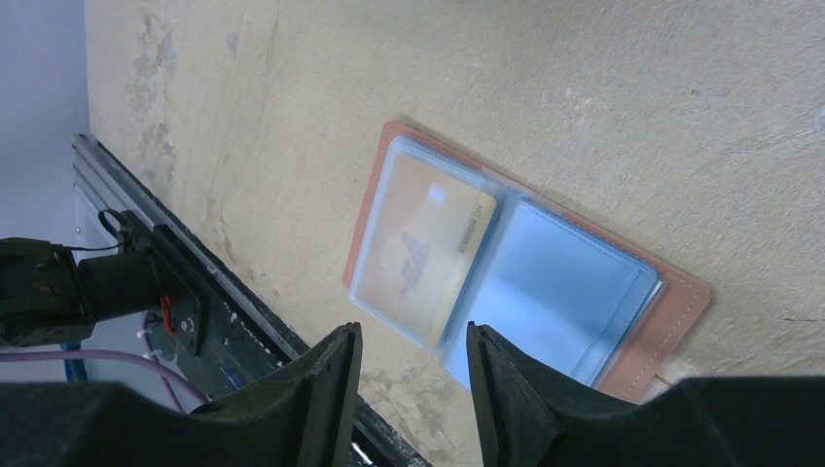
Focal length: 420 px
> How far past the fingertips, in the pointing direction, is the gold card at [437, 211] in cm? Answer in JSON.
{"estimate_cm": 6.2}
> Exercise: find the lateral displacement from the fingertips to the gold card. In cm, please. Answer in JSON. Use signs: + is right.
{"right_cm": 1.0}
